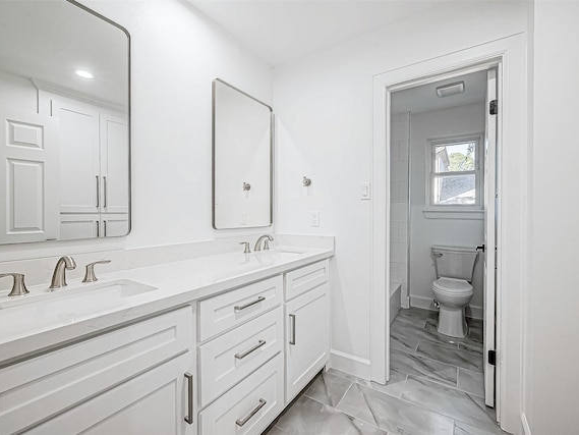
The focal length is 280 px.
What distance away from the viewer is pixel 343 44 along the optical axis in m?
2.07

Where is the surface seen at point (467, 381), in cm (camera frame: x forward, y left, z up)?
(194, -122, -113)

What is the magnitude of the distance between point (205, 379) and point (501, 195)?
1.73 meters

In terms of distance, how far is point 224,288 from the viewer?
3.88 feet

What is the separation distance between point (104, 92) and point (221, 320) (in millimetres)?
1177

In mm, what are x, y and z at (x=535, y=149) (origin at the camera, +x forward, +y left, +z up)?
(1288, -1125, 311)

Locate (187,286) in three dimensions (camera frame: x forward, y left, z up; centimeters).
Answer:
(108, 39, -26)

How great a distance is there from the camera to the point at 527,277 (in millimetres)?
1441

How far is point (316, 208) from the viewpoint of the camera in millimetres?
2198

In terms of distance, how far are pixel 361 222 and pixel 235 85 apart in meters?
1.35

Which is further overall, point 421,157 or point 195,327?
point 421,157

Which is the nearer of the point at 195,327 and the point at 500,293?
the point at 195,327

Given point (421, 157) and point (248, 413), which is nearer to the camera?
point (248, 413)

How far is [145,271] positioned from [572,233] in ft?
6.42

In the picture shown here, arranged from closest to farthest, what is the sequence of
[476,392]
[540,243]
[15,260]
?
[15,260]
[540,243]
[476,392]

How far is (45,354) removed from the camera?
712mm

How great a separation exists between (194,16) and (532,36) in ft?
5.98

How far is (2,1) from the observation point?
1053 mm

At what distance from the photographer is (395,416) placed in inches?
63.7

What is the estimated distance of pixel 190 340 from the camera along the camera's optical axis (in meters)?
1.06

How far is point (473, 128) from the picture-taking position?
315 centimetres

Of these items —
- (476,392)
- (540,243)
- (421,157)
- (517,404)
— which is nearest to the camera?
(540,243)

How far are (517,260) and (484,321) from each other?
0.47 m
